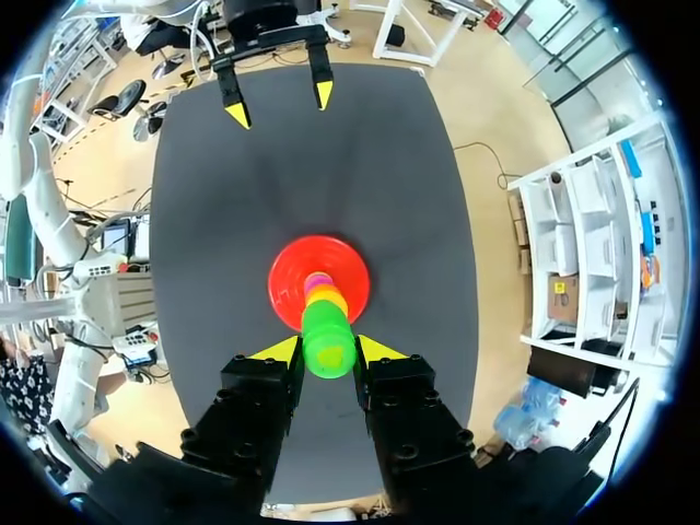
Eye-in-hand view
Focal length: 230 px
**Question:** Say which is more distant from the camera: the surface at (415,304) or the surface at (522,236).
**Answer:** surface at (522,236)

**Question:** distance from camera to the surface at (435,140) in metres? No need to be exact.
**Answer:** 0.44

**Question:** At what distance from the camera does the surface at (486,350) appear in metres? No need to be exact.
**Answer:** 1.16

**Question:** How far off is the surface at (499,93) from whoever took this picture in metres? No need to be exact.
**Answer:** 1.31

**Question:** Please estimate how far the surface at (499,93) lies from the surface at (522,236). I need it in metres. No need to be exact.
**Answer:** 1.38

